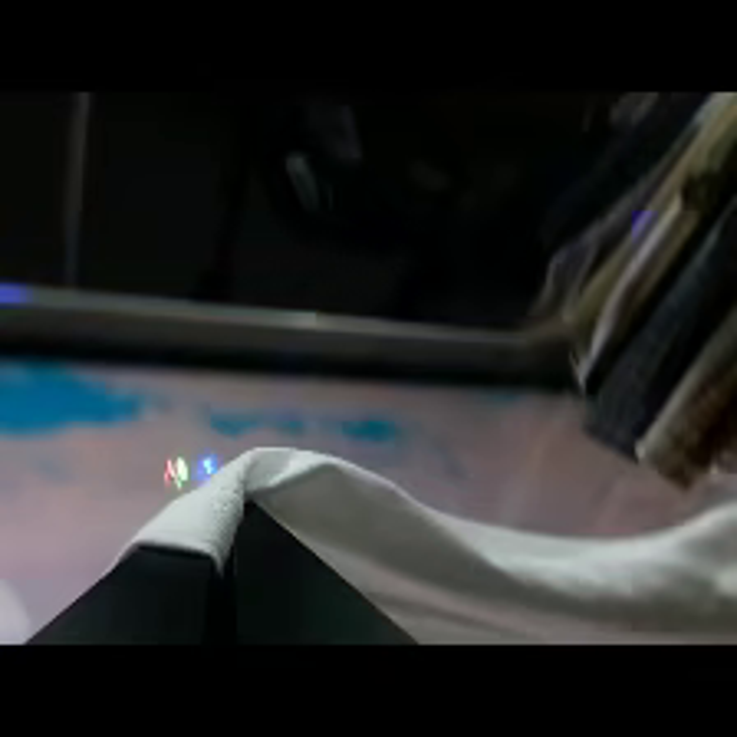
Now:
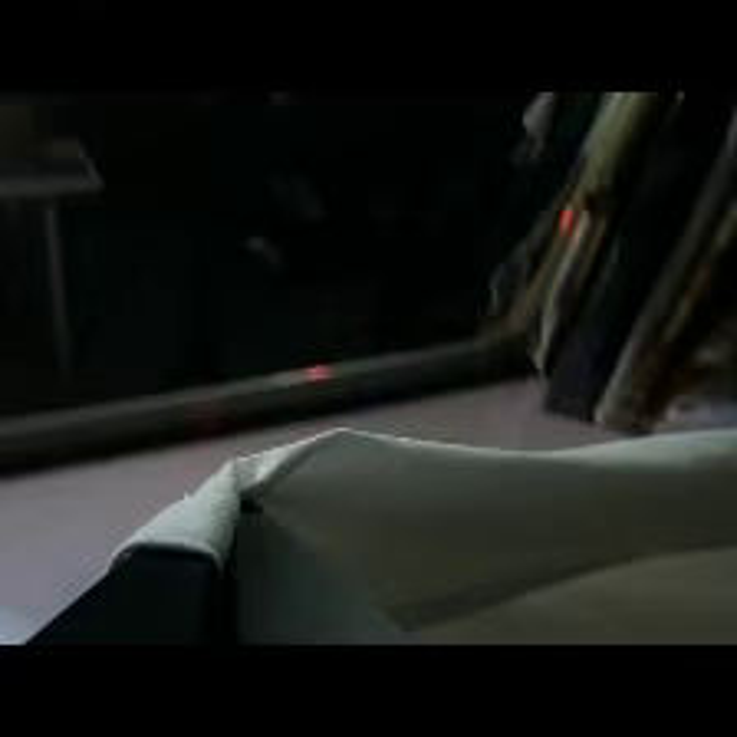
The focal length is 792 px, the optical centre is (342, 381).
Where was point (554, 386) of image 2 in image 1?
[596, 407]
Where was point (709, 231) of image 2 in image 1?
out of view
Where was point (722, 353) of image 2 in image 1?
out of view
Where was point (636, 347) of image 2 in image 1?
[699, 377]
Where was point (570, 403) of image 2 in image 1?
[613, 423]
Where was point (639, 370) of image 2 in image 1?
[698, 401]
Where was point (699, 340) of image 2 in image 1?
out of view
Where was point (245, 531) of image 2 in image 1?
on the gripper
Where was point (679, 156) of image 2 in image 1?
out of view
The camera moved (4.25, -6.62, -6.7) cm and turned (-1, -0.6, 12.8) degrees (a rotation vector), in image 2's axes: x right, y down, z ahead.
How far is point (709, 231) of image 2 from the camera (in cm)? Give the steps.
Match in image 1: out of view, so can't triangulate
Depth by eye ≈ 87.1 cm
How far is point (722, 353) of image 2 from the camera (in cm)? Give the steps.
Match in image 1: out of view, so can't triangulate
Depth by eye ≈ 94.2 cm
